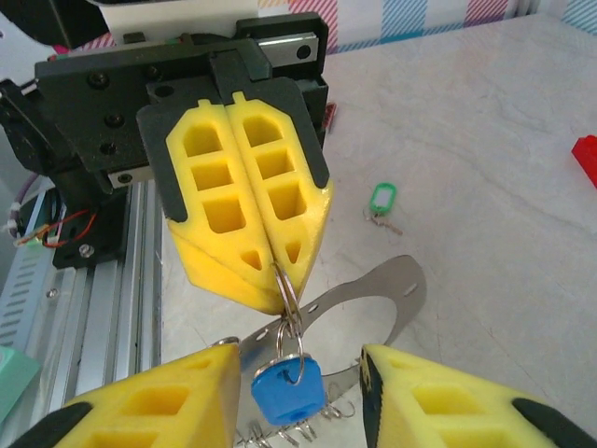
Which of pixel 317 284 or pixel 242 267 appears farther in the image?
pixel 317 284

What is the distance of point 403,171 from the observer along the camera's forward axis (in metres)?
0.415

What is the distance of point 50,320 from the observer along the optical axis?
0.325 m

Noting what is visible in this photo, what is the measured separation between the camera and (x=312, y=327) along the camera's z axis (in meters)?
0.299

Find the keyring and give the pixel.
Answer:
[383, 197]

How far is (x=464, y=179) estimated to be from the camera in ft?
1.304

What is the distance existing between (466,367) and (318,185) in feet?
0.746

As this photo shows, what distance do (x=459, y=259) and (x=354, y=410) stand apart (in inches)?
6.42

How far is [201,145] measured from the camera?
11.2 cm

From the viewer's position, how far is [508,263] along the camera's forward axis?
0.321 meters

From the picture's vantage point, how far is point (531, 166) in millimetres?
401

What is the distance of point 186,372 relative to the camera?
7.5 centimetres

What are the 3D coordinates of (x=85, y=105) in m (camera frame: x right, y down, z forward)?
(-0.067, -0.038, 0.117)

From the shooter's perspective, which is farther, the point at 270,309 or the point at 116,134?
the point at 116,134

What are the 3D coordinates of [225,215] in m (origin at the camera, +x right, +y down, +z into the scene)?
(-0.020, -0.003, 0.106)

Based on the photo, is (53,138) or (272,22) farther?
(53,138)

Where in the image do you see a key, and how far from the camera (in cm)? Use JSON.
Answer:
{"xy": [287, 391], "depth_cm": 10.0}

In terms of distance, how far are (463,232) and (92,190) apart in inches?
14.86

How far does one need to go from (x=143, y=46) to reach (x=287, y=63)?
0.053 meters
